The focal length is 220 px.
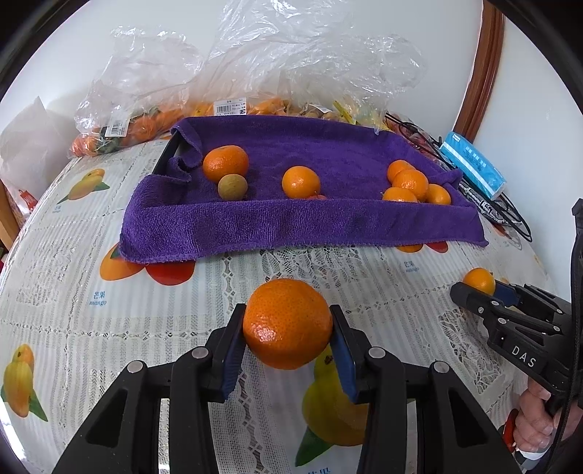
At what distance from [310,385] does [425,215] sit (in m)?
0.165

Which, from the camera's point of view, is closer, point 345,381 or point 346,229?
point 345,381

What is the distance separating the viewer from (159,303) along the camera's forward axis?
12.0 cm

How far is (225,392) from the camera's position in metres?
0.064

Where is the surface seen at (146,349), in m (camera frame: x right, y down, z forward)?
(-0.080, 0.054, 0.100)

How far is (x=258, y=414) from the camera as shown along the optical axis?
3.54 inches

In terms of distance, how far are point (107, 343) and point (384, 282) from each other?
0.194 meters

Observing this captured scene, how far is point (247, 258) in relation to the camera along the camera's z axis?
15.3cm

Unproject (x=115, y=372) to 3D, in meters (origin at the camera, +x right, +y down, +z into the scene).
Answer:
(-0.098, 0.067, 0.086)

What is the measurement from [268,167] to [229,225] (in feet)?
0.393

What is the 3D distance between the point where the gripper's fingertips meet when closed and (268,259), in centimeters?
4.1

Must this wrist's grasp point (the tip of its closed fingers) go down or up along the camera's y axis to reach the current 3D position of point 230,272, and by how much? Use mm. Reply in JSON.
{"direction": "up", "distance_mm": 22}

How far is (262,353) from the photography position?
8.8 centimetres

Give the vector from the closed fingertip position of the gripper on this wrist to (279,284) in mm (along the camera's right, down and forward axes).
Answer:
(-4, -21, -30)

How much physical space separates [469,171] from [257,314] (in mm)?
469

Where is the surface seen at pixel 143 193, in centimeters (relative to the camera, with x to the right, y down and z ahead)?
(-10.0, -4.1, 12.7)

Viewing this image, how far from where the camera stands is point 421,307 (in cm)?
14.4

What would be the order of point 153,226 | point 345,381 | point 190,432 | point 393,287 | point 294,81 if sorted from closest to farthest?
point 190,432, point 345,381, point 153,226, point 393,287, point 294,81

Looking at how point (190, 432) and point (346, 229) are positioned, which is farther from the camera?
point (346, 229)

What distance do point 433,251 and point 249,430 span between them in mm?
212

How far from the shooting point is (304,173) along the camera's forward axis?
0.177m

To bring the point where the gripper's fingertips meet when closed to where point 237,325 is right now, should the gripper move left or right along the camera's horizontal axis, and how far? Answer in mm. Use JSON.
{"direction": "left", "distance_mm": 22}

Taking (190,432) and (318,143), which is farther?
(318,143)

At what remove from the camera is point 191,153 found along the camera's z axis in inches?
8.62

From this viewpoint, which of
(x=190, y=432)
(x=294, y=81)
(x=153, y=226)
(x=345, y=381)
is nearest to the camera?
(x=190, y=432)

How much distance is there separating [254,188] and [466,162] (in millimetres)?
418

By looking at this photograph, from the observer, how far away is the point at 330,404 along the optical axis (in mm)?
96
